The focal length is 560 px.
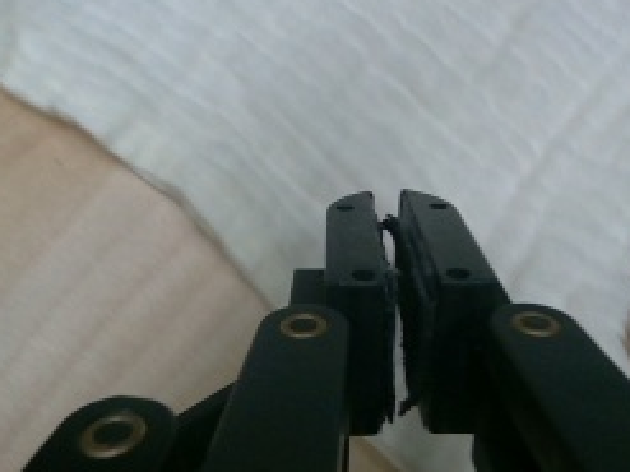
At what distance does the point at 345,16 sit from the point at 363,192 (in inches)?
1.98

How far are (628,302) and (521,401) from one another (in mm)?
72

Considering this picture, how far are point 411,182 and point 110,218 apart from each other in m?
0.068

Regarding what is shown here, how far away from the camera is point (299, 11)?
0.472 feet

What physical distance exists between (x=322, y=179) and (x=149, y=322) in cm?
4.9

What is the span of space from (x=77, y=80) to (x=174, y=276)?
0.056 meters

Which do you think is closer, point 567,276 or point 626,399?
point 626,399

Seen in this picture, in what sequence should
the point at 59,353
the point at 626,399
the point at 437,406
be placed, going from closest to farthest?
the point at 626,399 → the point at 437,406 → the point at 59,353

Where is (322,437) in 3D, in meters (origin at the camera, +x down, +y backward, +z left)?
(0.021, -0.056, -0.001)

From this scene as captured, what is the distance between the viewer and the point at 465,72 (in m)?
0.137

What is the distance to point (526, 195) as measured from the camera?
0.126m

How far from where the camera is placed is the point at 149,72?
13.8cm

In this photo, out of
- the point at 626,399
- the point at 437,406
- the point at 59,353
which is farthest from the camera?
the point at 59,353

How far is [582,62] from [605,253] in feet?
0.167

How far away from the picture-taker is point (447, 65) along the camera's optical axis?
138 millimetres

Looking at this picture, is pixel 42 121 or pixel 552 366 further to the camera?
pixel 42 121

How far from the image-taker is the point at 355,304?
0.081 m

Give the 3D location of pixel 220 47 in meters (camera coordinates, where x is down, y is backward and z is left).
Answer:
(-0.047, -0.141, 0.023)

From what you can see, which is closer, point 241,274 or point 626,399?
point 626,399

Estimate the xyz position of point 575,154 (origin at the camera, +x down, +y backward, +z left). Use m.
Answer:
(-0.020, -0.130, -0.063)

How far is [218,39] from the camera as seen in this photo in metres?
0.141

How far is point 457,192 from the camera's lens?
0.127 metres

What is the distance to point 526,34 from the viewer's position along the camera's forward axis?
0.141 m
